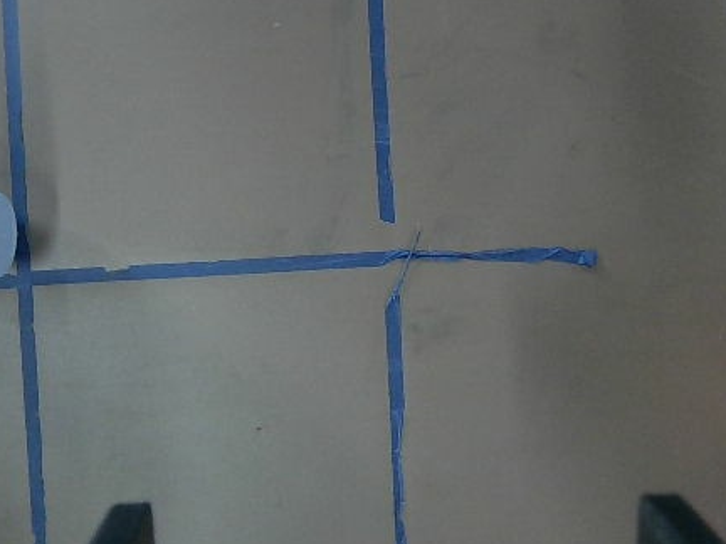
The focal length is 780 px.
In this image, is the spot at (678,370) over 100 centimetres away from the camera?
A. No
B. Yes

A

